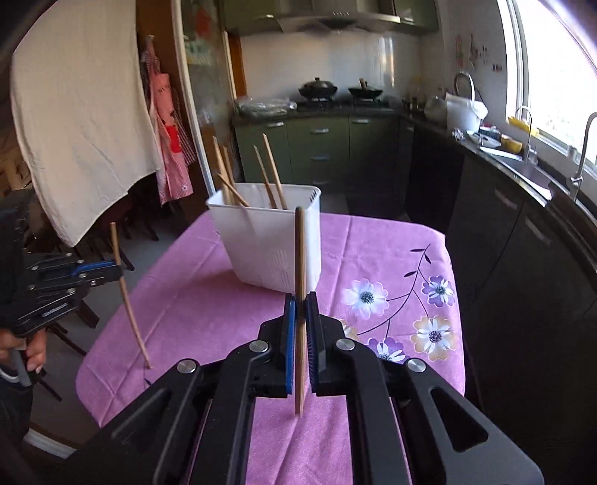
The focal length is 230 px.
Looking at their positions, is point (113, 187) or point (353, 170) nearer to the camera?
point (113, 187)

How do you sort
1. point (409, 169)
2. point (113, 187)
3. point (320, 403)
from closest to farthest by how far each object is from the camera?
1. point (320, 403)
2. point (113, 187)
3. point (409, 169)

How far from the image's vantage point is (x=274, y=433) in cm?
19.7

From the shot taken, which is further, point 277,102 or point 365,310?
point 277,102

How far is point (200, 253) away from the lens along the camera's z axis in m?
0.460

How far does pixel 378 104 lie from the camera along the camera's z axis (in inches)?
62.96

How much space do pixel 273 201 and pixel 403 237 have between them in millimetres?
280

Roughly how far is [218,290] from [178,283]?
9.5 centimetres

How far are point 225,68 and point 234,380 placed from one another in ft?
6.641

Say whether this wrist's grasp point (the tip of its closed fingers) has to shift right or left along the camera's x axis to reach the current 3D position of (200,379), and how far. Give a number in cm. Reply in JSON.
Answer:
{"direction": "left", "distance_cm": 3.5}

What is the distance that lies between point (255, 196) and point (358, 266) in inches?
8.20

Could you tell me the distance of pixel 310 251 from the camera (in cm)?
28.7

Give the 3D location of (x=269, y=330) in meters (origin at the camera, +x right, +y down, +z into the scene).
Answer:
(-0.012, 0.037, 0.098)

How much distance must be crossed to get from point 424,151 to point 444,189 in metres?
0.307

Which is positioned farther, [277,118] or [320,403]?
[277,118]

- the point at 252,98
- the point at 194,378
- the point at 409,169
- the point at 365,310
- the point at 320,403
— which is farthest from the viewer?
the point at 252,98

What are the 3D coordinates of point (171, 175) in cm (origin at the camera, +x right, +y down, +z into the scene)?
(-71.4, -40.3, 113.7)

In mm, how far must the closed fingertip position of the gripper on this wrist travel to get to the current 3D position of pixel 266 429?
192

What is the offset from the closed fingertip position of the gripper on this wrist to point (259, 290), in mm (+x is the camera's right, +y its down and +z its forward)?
(-62, 36, 240)

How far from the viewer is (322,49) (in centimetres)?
150.0

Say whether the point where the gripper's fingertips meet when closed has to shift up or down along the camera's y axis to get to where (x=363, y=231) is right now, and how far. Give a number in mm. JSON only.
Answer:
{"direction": "up", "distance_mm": 67}

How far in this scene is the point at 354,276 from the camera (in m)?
0.371

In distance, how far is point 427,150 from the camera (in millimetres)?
1104

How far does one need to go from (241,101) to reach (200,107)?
548 millimetres

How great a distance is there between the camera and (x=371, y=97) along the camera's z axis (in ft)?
5.051

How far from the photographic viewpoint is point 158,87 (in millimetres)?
857

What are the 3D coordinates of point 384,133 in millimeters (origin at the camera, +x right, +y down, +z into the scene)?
(675, -866, 1515)
